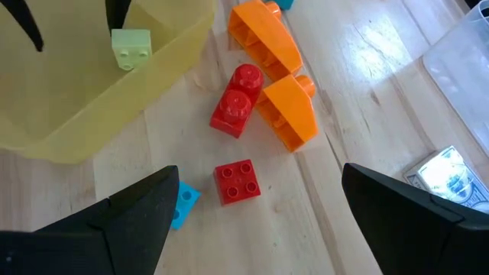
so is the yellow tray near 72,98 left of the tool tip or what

yes

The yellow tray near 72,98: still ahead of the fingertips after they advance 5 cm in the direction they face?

yes

